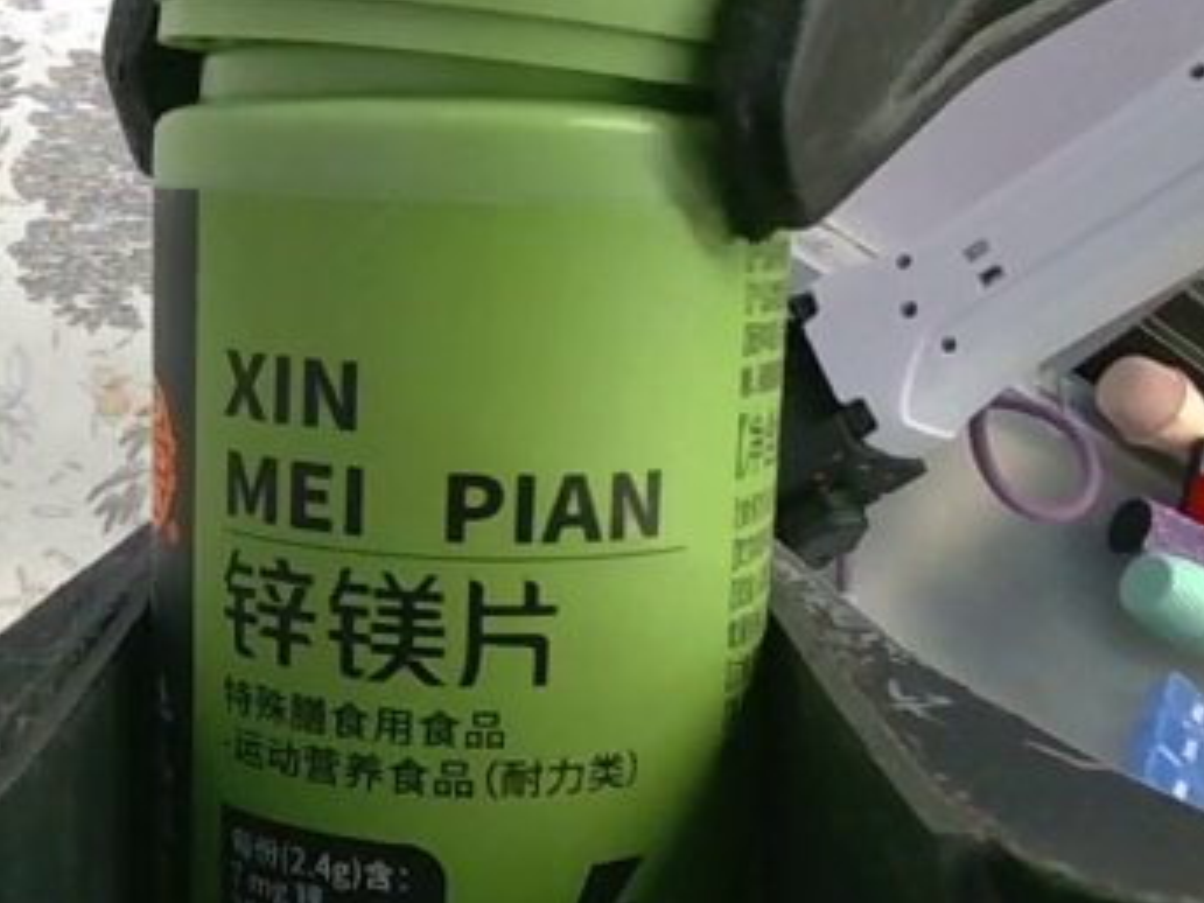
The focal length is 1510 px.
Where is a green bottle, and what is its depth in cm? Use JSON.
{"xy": [474, 313], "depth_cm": 9.7}
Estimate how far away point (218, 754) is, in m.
0.106
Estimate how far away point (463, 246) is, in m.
0.097
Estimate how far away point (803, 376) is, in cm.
53.8
